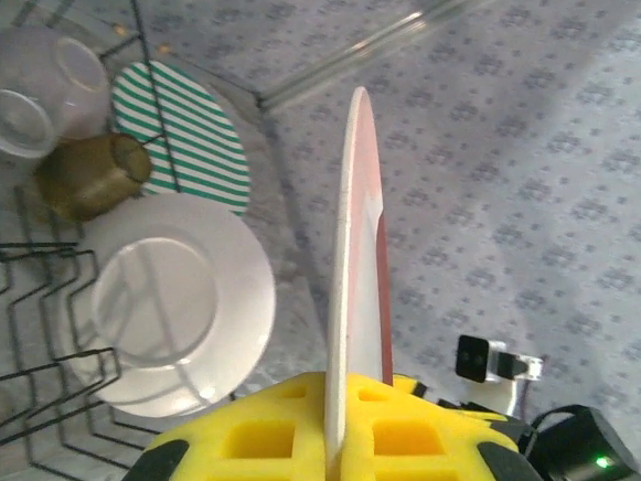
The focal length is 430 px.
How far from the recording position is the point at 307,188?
0.906 metres

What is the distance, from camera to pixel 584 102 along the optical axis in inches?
26.84

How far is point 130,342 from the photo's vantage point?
0.367 m

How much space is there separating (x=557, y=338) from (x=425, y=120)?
17.34 inches

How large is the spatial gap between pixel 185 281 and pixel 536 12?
71.7cm

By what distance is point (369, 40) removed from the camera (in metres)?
0.813

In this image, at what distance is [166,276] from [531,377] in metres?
0.339

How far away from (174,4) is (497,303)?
689 mm

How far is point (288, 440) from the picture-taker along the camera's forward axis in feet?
0.232

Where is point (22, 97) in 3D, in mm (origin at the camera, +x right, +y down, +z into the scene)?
(-222, -107, 321)

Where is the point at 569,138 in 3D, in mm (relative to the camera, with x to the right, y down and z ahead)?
(407, -167, 693)

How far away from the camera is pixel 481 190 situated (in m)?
0.755

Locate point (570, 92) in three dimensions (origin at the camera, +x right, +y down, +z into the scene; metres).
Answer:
(0.408, -0.242, 0.690)

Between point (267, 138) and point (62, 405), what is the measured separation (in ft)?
2.232

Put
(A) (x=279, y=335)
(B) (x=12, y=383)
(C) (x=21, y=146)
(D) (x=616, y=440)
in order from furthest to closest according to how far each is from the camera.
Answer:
(A) (x=279, y=335)
(D) (x=616, y=440)
(B) (x=12, y=383)
(C) (x=21, y=146)

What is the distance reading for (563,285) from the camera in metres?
0.703

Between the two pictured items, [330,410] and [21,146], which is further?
[21,146]

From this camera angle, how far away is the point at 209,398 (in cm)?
37.2

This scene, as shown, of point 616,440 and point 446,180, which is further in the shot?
point 446,180

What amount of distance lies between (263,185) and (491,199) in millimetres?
405

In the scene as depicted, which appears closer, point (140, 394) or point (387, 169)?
point (140, 394)

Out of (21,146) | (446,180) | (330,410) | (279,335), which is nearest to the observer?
(330,410)

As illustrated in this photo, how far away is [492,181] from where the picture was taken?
0.747 meters
